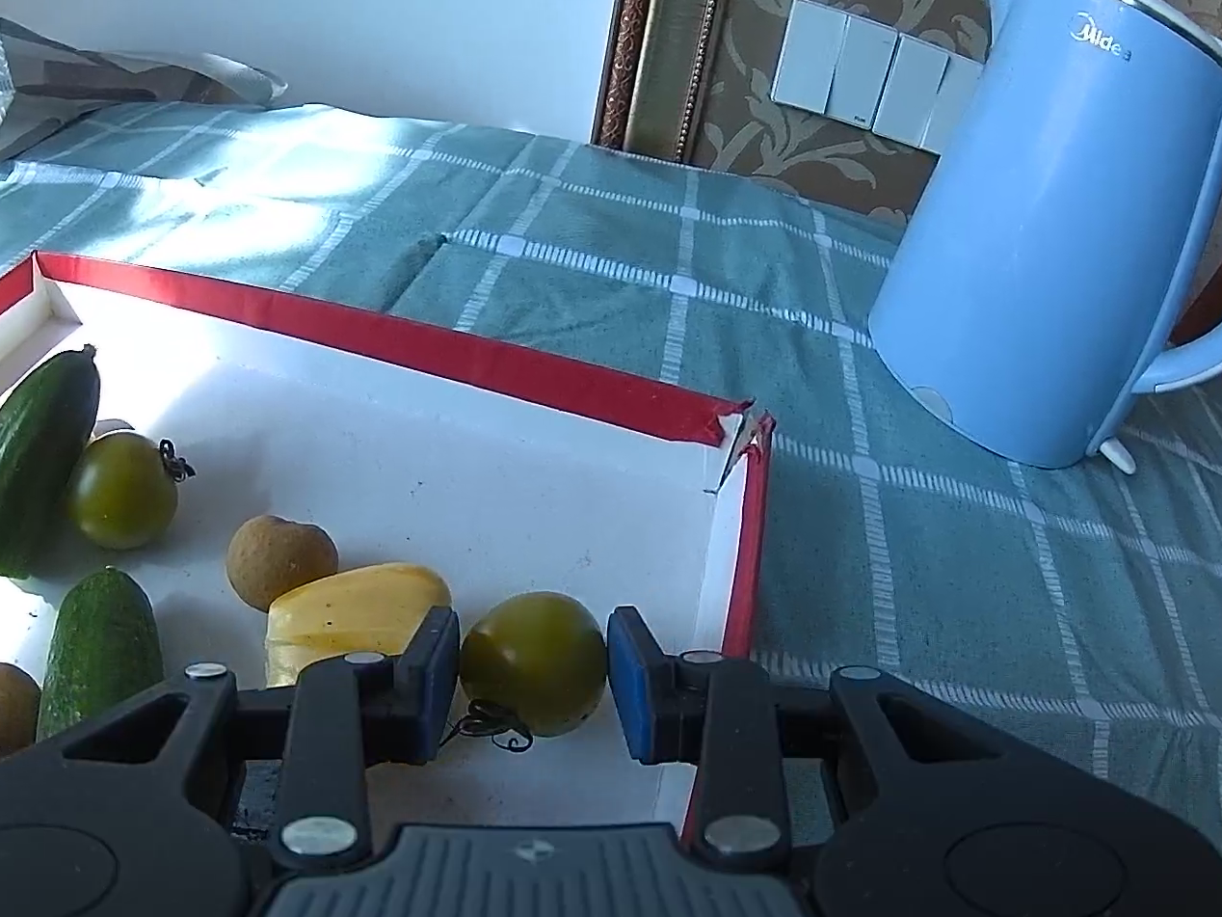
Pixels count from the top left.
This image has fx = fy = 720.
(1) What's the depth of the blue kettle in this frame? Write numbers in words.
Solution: Twenty-six centimetres
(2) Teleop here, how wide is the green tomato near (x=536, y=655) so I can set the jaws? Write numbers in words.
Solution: Three centimetres
